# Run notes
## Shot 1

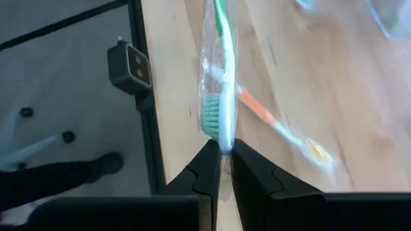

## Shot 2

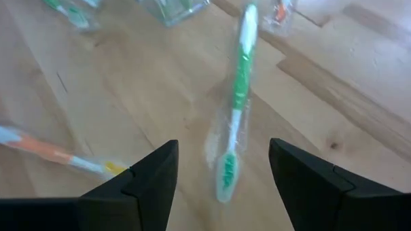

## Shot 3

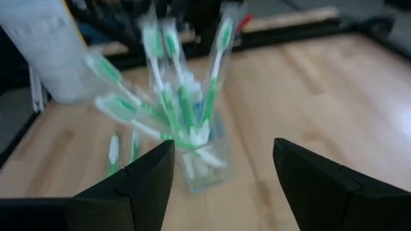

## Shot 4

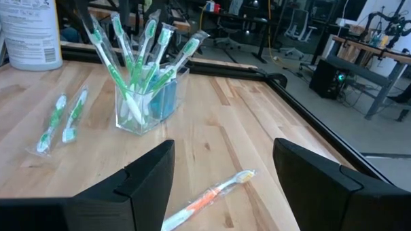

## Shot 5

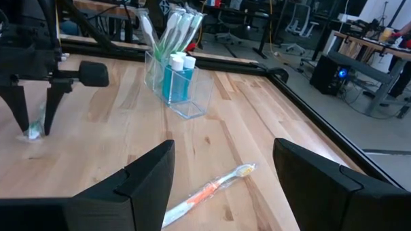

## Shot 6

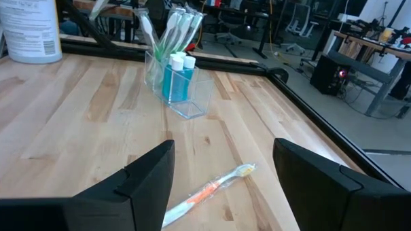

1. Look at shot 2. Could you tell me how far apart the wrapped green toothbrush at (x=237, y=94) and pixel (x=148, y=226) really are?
0.127 m.
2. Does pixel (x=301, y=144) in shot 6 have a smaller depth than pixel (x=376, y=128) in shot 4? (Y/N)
Y.
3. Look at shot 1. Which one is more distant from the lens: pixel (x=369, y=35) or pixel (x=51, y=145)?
Pixel (x=51, y=145).
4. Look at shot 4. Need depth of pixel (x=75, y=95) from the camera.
0.458 m.
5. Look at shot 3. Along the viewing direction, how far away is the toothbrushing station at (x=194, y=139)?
0.238 m.
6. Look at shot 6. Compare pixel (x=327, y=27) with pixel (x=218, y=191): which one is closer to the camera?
Pixel (x=218, y=191).
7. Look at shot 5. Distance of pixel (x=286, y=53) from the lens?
5.150 m.
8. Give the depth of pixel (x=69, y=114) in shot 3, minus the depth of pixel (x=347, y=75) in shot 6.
-2.670 m.
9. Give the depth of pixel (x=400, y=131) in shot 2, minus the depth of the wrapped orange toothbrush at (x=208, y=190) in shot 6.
-0.137 m.
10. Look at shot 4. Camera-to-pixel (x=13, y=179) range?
0.265 m.
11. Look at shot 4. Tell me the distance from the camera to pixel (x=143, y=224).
0.071 m.
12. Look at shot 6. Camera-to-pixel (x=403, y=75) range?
2.832 m.
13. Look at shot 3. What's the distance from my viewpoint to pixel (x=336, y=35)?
0.534 m.
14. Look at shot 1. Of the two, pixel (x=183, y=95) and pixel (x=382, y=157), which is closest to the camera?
Pixel (x=382, y=157).
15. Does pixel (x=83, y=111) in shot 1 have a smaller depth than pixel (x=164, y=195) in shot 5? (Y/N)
N.
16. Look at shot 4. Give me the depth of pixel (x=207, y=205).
0.282 m.
